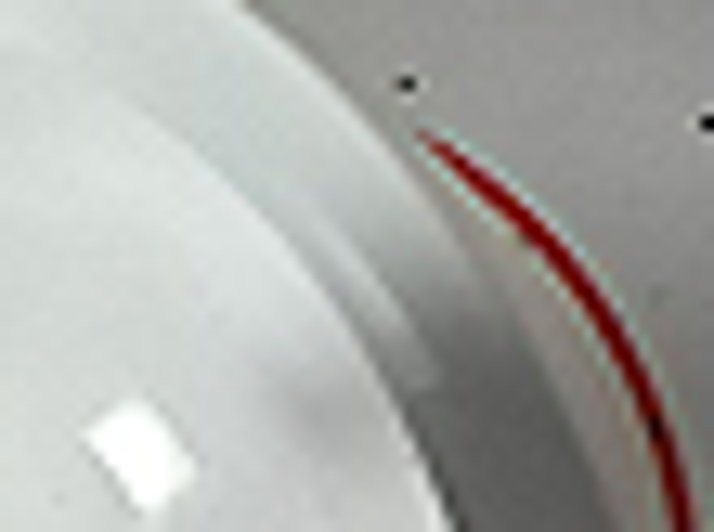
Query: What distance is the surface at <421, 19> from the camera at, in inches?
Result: 5.8in
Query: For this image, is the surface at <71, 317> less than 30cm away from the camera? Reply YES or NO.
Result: YES
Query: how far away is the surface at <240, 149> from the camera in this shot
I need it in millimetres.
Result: 83mm
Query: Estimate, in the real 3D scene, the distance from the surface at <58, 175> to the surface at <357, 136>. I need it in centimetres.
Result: 6.8cm
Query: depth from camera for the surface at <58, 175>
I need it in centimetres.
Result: 13.6cm
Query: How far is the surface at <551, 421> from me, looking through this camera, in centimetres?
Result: 8.0cm
